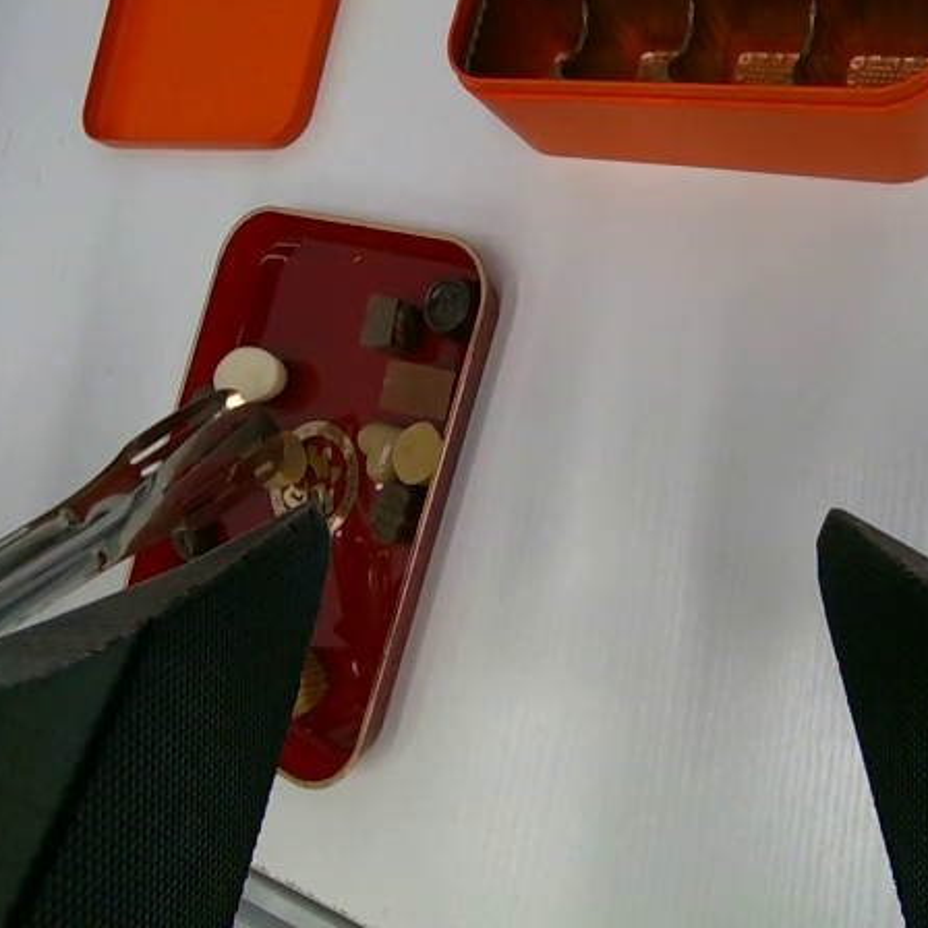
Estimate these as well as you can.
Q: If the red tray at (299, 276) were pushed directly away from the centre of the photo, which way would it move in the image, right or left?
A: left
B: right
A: A
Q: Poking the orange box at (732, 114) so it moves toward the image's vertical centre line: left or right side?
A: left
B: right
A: B
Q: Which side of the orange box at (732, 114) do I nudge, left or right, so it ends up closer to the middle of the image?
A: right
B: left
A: A
